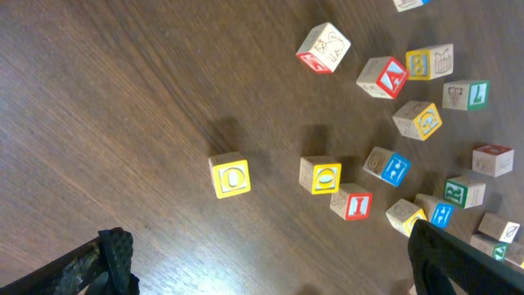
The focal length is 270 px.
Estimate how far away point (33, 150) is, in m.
0.21
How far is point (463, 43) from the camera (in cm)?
31.3
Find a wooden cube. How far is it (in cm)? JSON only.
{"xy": [324, 47], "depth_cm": 22.8}
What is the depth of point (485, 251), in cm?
38.6
